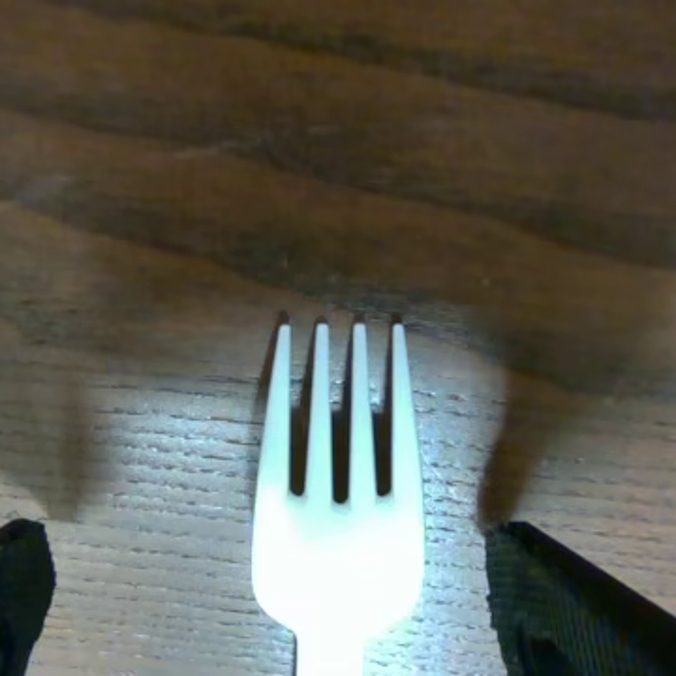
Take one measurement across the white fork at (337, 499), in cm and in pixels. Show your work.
True span ≈ 2.4 cm
Edge pixels: (256, 499), (421, 499)
Span in the image = 421 - 256 = 165 px
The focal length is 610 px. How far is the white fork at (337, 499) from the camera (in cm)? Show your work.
Depth = focal length · true span / span in the image = 610 · 2.4 / 165 = 8.9 cm
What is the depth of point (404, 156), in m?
0.076
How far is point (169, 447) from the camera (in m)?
0.096
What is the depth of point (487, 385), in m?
0.089
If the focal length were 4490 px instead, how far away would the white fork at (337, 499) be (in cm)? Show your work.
Depth = focal length · true span / span in the image = 4490 · 2.4 / 165 = 65.3 cm
